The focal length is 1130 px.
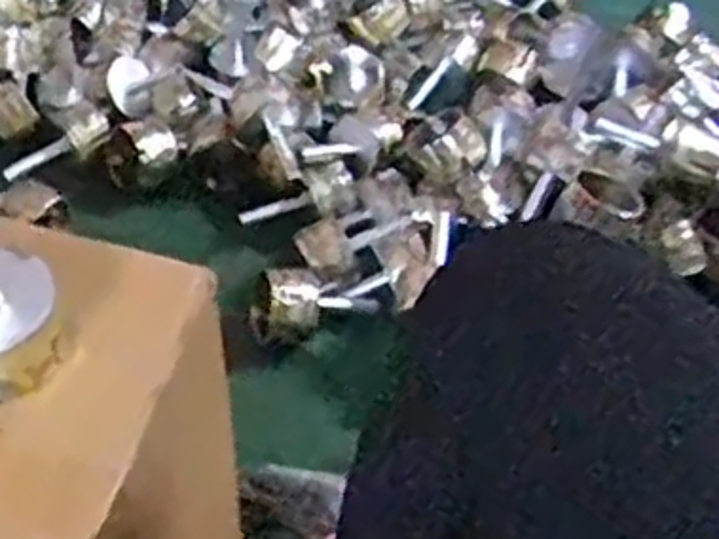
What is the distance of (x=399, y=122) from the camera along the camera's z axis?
110.3 centimetres

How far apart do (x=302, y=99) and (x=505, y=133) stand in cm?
20.8

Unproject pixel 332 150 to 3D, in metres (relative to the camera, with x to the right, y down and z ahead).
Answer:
(-0.025, -0.111, 1.059)

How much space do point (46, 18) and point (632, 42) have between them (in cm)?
60.3

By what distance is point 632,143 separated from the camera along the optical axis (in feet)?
3.247

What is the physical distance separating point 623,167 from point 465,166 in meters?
0.136

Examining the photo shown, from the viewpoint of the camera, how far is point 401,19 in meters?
1.180

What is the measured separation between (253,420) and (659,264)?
357 mm

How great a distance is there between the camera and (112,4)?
1213 millimetres

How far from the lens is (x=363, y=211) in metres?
1.045

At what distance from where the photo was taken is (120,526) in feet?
1.707

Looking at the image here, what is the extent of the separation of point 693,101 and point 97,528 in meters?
0.753

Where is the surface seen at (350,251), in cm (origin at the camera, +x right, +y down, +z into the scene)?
(-0.9, -1.6, 100.1)

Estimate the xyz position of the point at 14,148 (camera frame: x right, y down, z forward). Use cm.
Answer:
(-33.9, -11.8, 109.3)

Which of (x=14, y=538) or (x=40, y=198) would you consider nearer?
(x=14, y=538)

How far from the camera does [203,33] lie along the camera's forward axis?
1167 millimetres

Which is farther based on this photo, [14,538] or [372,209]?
[372,209]

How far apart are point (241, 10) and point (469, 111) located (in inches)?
11.81

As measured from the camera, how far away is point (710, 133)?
1.017 m

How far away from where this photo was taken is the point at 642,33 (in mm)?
1149
